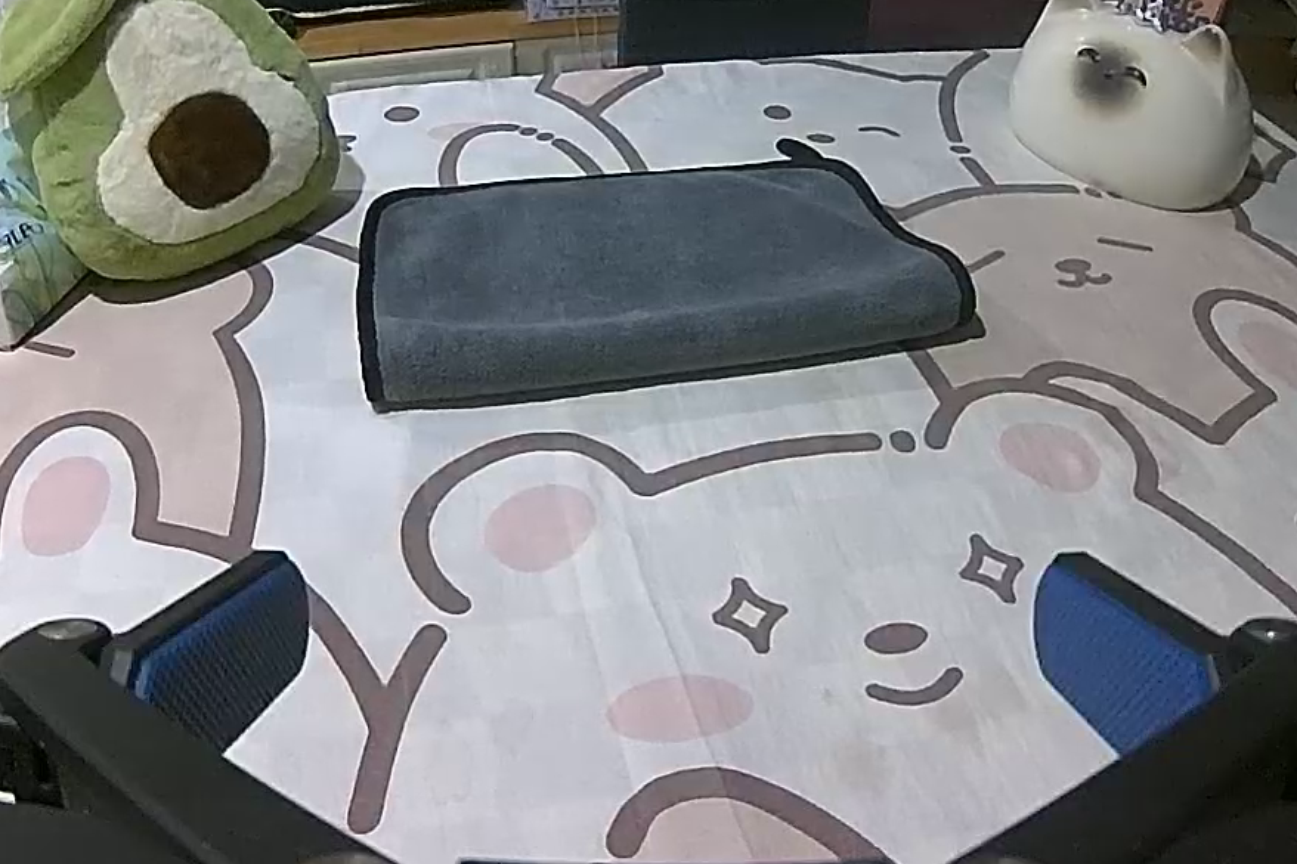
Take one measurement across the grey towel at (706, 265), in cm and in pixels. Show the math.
Real size ≈ 29.6 cm
Opposite edges: (358, 308), (918, 239)
Size in pixels = √((918 - 358)² + (308 - 239)²) = 564 px
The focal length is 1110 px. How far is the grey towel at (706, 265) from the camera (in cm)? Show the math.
Distance = focal length × real size / size in pixels = 1110 × 29.6 / 564 = 58.3 cm
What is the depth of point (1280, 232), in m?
0.646
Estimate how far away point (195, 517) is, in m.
0.424
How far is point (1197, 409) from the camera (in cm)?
50.1
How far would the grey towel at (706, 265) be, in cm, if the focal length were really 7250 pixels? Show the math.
Distance = focal length × real size / size in pixels = 7250 × 29.6 / 564 = 380.5 cm
